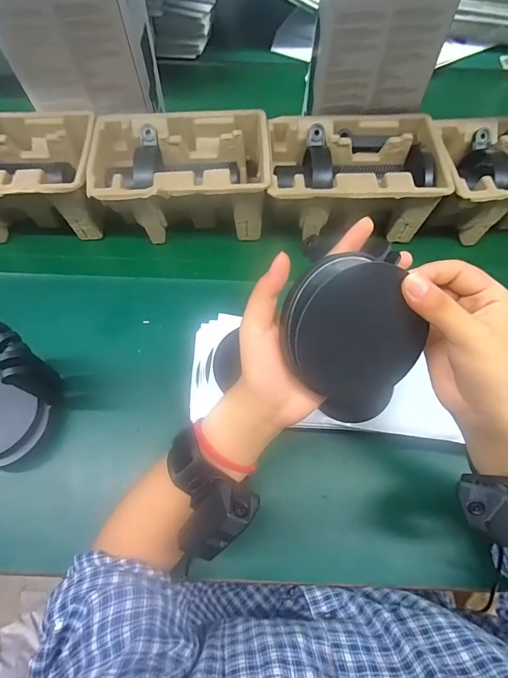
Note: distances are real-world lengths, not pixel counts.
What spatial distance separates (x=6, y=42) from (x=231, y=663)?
24.74 inches

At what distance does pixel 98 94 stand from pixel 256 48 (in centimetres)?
41.0

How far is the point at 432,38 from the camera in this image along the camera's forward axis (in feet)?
1.425

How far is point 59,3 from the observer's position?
0.394 metres

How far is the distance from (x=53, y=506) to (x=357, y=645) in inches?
12.18

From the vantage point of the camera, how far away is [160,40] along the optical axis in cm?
66.9

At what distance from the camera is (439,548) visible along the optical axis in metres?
0.390

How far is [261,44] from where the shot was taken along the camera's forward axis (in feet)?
2.379

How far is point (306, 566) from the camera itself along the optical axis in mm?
388

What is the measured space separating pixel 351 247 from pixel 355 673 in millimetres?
283

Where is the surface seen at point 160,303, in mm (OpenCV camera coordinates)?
(-126, -47, 493)

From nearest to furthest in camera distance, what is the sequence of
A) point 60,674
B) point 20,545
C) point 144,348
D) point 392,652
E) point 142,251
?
point 60,674
point 392,652
point 20,545
point 144,348
point 142,251

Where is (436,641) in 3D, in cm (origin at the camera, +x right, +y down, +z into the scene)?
(12.9, 21.2, 25.8)

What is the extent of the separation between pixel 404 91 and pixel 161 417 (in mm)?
522

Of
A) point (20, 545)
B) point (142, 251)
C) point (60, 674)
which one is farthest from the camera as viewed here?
point (142, 251)

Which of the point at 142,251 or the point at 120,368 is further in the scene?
the point at 142,251

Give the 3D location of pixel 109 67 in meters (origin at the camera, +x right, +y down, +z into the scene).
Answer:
(-0.181, -0.340, 0.460)

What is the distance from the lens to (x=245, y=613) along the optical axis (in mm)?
419

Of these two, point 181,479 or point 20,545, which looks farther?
point 20,545

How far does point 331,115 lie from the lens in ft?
1.627

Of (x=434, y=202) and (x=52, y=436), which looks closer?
(x=52, y=436)

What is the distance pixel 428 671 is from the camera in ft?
0.754
